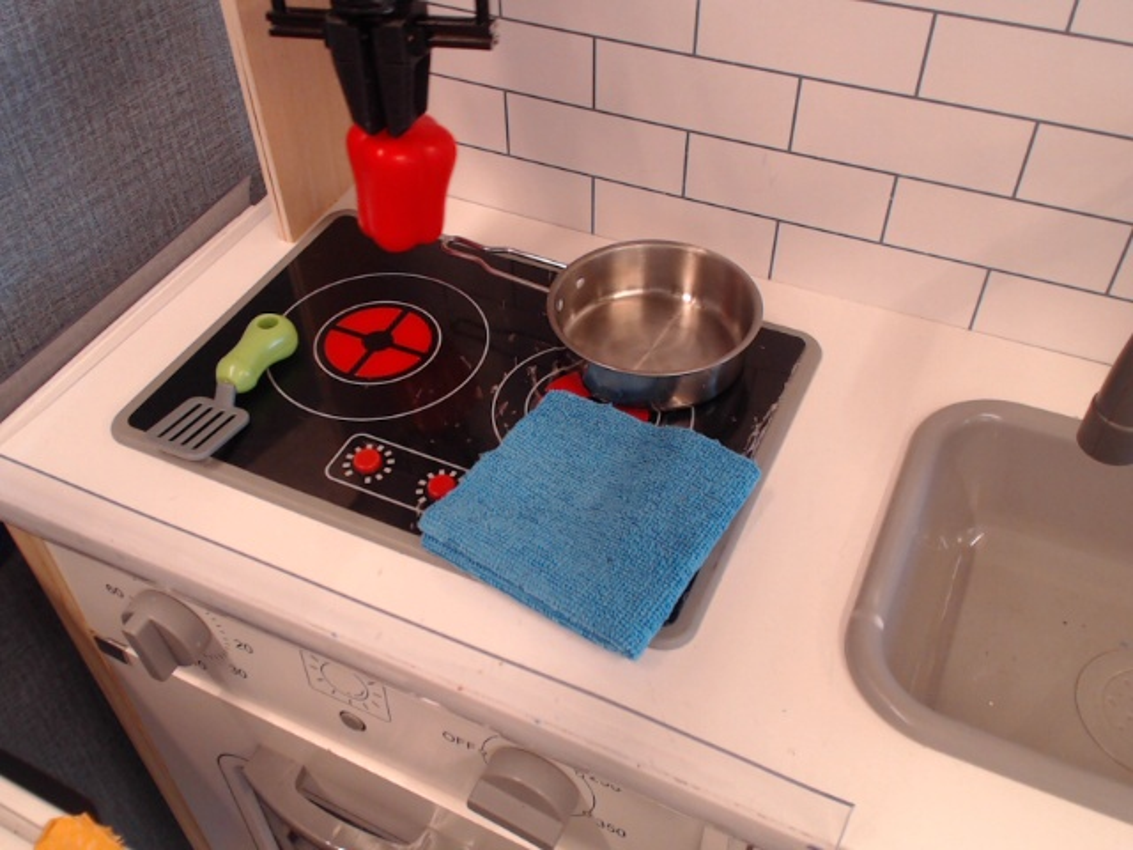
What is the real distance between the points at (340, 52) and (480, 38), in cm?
6.1
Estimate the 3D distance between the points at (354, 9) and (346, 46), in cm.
1.8
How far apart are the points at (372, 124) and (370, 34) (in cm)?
3.9
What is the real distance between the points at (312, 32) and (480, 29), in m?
0.078
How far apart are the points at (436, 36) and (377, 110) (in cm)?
5.0
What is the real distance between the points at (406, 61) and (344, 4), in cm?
3.6
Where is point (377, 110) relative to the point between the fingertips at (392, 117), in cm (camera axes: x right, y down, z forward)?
-0.6, -0.3, -0.2
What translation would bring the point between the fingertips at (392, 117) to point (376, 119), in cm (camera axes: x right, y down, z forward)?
-0.7, 0.1, -0.2
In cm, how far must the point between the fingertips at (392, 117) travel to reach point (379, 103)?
0.8
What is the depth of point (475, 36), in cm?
44.7
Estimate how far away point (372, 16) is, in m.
0.457
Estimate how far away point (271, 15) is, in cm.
46.5
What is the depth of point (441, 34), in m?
0.450
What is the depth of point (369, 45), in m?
0.467
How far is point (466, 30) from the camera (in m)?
0.447
